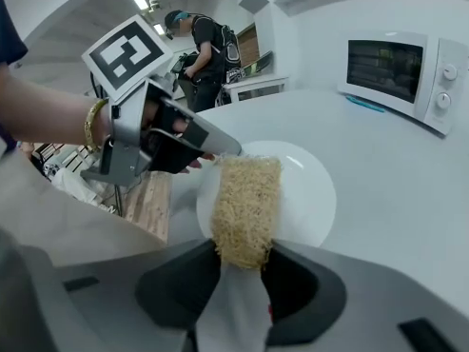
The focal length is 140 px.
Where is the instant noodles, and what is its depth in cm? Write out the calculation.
Pixel: (244, 202)
Opposite edges: (239, 267), (251, 157)
Apparent size = √((251 − 239)² + (267 − 157)²) = 111 px
Physical size ≈ 7.9 cm
Depth = focal length × physical size ÷ apparent size = 140 × 7.9 ÷ 111 = 10.0 cm
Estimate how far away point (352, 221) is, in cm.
12.3
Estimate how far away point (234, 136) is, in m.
0.320
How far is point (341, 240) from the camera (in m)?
0.112
